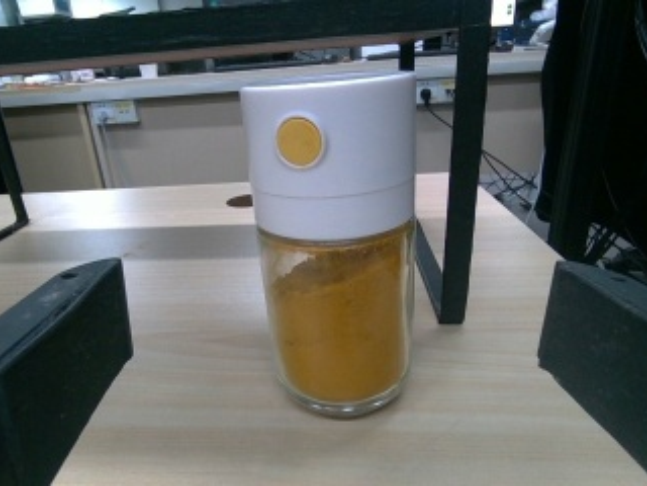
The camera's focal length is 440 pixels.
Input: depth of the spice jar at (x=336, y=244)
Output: 13.8 centimetres.
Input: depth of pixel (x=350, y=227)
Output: 13.6 centimetres.
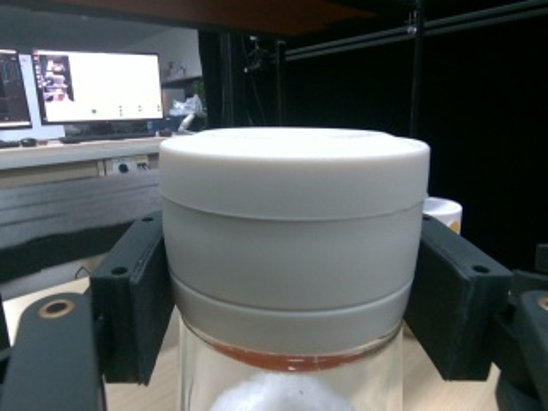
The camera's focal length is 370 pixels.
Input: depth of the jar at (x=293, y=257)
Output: 6.2 centimetres.
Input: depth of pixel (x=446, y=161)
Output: 98.4 centimetres.
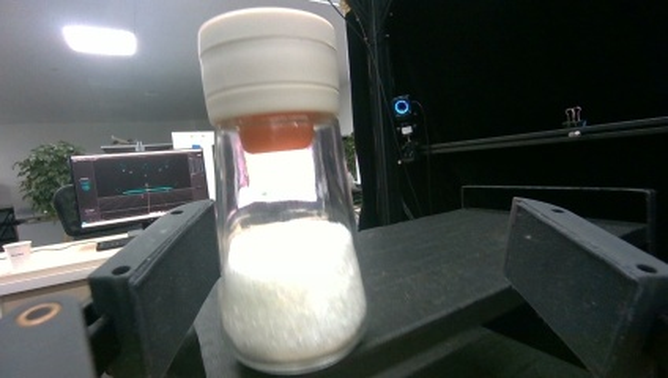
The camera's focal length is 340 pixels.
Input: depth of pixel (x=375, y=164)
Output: 158.0 centimetres.
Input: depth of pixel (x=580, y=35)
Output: 84.5 centimetres.
